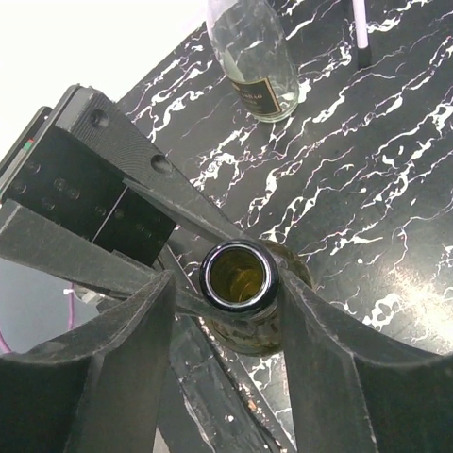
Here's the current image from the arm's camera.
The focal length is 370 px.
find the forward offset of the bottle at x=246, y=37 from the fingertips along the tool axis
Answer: Roughly 32.9 cm
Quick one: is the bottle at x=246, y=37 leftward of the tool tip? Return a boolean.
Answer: False
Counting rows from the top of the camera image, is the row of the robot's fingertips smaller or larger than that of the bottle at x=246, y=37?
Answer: Larger
